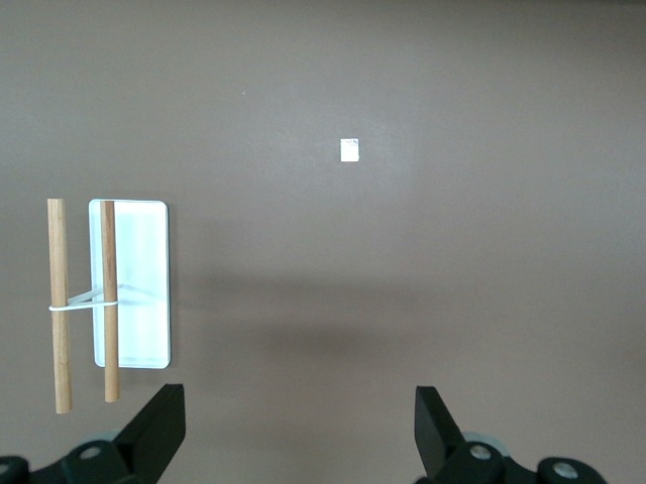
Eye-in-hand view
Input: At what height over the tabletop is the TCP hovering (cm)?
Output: 38.9 cm
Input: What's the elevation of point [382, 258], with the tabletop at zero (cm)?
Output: 0.0 cm
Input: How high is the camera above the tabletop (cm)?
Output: 54.6 cm
